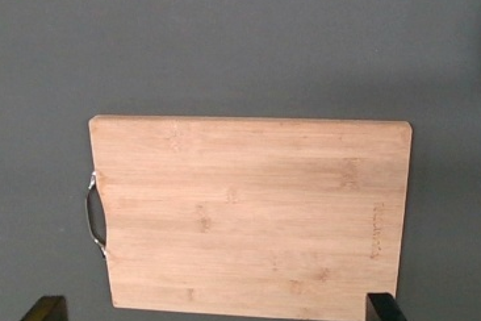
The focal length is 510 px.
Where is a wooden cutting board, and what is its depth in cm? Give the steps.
Pixel: (254, 217)
Edge pixels: (106, 215), (403, 222)
Apparent size = √((403 - 106)² + (222 - 215)²) = 297 px
Physical size ≈ 32.4 cm
Distance from the camera = focal length × physical size / apparent size = 510 × 32.4 / 297 = 55.6 cm
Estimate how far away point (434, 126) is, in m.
0.51
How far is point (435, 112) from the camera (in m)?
0.50
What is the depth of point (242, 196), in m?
0.54
